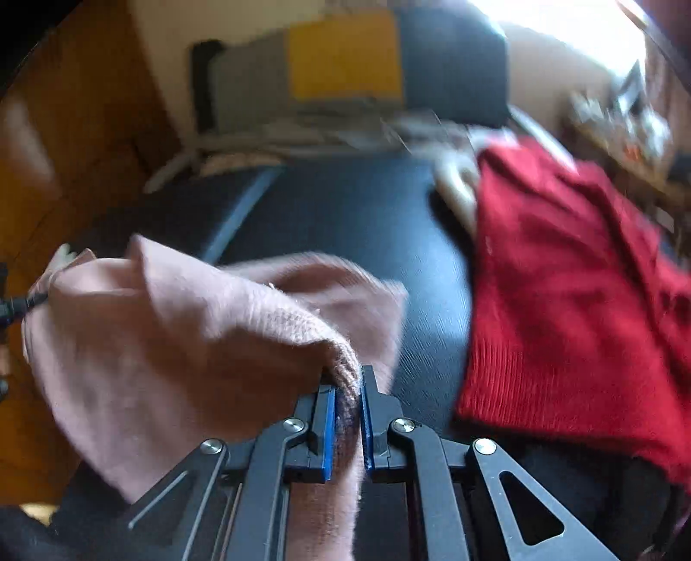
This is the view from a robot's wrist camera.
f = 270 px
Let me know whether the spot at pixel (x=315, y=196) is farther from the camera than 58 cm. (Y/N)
N
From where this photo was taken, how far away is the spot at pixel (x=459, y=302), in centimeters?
Roughly 16.9 cm
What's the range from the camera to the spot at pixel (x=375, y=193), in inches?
Roughly 9.6 in
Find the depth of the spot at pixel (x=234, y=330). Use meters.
Roughly 0.126 m
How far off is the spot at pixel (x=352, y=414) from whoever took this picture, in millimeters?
Roughly 98 mm
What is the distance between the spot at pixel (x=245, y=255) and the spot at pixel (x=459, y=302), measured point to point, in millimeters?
Roughly 178 mm
